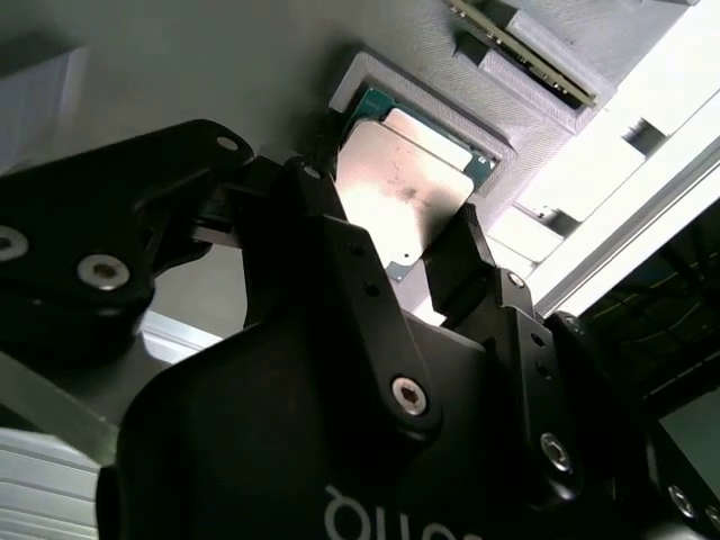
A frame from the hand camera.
Estimate depth: the surface at (497, 282).
Approximately 12.4 centimetres
How far back from the lens is the surface at (179, 167)?
Approximately 9.2 centimetres
how far away is the surface at (82, 109) from the camera in this shot
Approximately 13.8 centimetres
quick check: the surface at (545, 222) or the surface at (426, 413) closer to cam?
The surface at (426, 413)
Range to the surface at (65, 218)?
Approximately 6.7 centimetres
How far does the surface at (669, 177) lie from the point of view of this shot?
Approximately 16.2 centimetres
